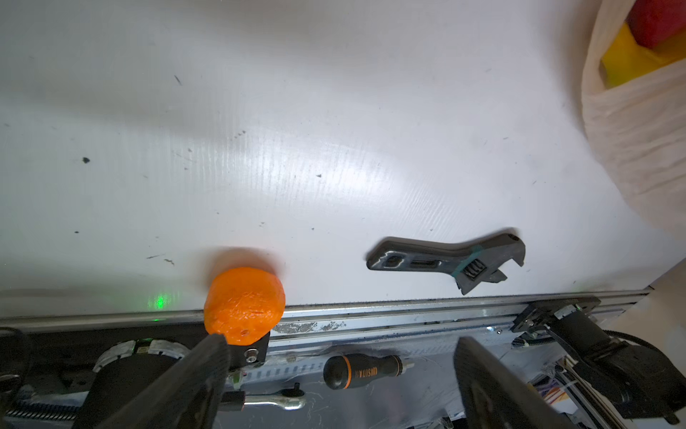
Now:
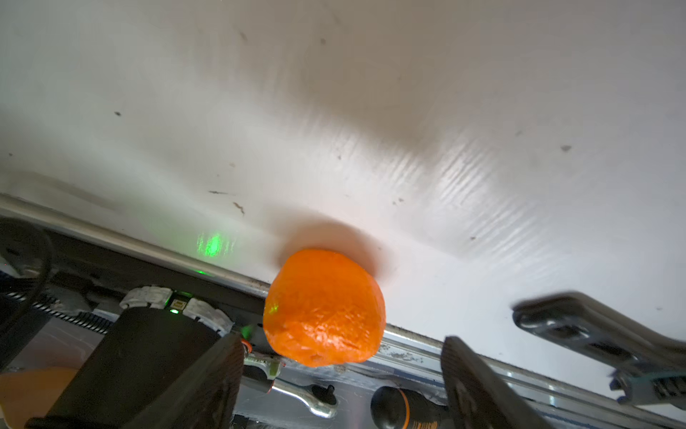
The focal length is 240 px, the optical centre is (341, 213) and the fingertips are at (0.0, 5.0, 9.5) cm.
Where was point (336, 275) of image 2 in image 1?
[240, 277]
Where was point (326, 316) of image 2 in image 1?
[237, 300]
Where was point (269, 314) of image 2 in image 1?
[205, 317]
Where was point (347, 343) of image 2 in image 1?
[254, 312]
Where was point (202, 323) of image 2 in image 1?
[165, 355]
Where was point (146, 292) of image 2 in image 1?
[114, 349]
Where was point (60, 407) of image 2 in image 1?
out of view
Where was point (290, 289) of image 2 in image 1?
[213, 295]
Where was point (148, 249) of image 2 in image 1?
[108, 318]
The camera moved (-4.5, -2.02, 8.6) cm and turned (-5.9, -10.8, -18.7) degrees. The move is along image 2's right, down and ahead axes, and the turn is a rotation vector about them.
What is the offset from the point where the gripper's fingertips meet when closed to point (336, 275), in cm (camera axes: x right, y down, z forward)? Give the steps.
Match in image 1: (240, 277)
Lens distortion: small
Without the rotation = (240, 277) rotated by (5.9, 10.8, 18.7) degrees = (280, 223)
Parallax in x = 280 - 336 = -56 px
Pixels from centre = 280 - 341 = -61 px
Depth = (focal length * move right - pixels from centre * move ahead) / parallax = (240 * (-4.5) - (-61) * 8.6) / (-56) = (-1080 - (-524.6)) / (-56) = -555.4 / (-56) = 9.9 cm
Right of the camera ≈ -0.2 cm
Down from the camera ≈ 2.4 cm
Offset = (right, down, depth) - fingertips = (-0.2, 2.4, 9.9) - (0.0, 5.0, 9.5) = (-0.2, -2.6, 0.4) cm
Between the fingers? no
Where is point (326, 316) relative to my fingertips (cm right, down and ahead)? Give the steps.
Match in image 1: (237, 300)
Lens distortion: small
Without the rotation = (237, 300) rotated by (5.9, 10.8, 18.7) degrees = (272, 241)
Parallax in y = 241 - 316 = -75 px
Pixels from centre = 241 - 213 = 28 px
Depth = (focal length * move down - pixels from centre * move ahead) / parallax = (240 * (-2.02) - 28 * 8.6) / (-75) = (-484.8 - 240.8) / (-75) = -725.6 / (-75) = 9.7 cm
Right of the camera ≈ -0.6 cm
Down from the camera ≈ 3.9 cm
Offset = (right, down, depth) - fingertips = (-0.6, 3.9, 9.7) - (0.0, 5.0, 9.5) = (-0.6, -1.1, 0.2) cm
Between the fingers? maybe
